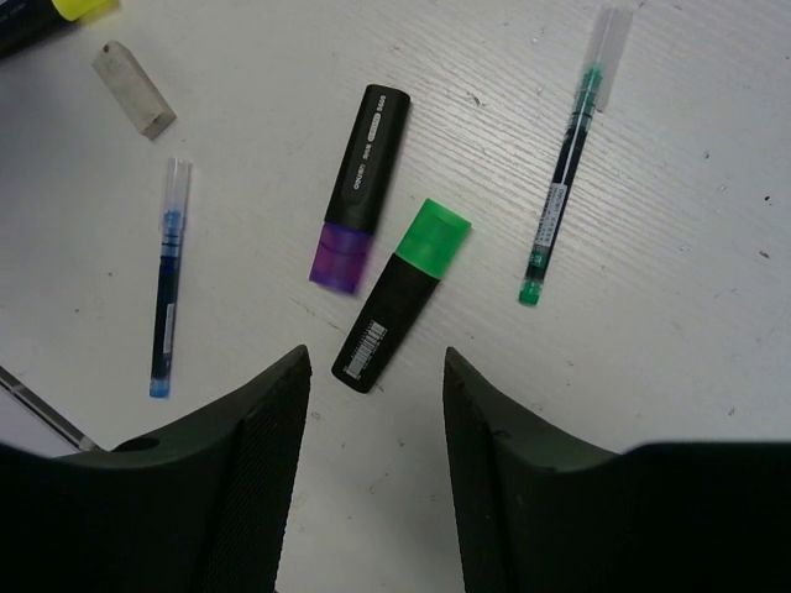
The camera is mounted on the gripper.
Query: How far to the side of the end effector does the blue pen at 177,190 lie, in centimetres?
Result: 12.3 cm left
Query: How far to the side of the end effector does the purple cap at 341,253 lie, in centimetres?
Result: 2.2 cm left
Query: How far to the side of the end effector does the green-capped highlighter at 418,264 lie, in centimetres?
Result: 1.7 cm right
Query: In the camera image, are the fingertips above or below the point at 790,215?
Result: below
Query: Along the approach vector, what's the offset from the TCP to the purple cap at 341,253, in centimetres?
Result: 9.4 cm
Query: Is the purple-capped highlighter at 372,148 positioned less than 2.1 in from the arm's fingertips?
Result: no
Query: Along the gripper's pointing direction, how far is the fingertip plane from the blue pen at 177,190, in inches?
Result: 5.8 in
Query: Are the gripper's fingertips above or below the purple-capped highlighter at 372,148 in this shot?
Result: below
